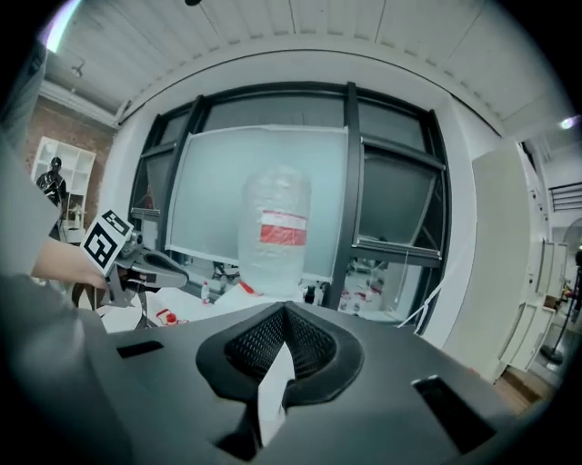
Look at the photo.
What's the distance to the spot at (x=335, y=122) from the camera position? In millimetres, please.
That's 1010 millimetres.

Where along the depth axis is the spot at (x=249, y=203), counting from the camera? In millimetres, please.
451 millimetres from the camera.

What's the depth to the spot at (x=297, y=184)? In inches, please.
Estimated at 16.5 inches.

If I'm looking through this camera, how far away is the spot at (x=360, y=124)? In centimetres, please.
94.8 centimetres.

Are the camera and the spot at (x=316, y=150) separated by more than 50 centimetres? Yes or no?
Yes.

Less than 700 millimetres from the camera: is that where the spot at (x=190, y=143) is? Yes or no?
No.

